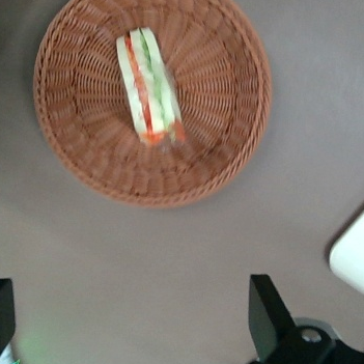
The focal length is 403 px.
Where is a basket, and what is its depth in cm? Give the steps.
Position in the image: (76, 149)
Edges: (44, 34), (260, 141)
Size in pixels = sqrt((260 - 44)**2 + (141 - 34)**2) = 241 px
Physical size ~ 29.4 cm
Distance = focal length * physical size / size in pixels = 403 * 29.4 / 241 = 49.2 cm
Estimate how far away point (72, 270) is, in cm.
63.1
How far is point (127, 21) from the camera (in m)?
0.515
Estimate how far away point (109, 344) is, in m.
0.666
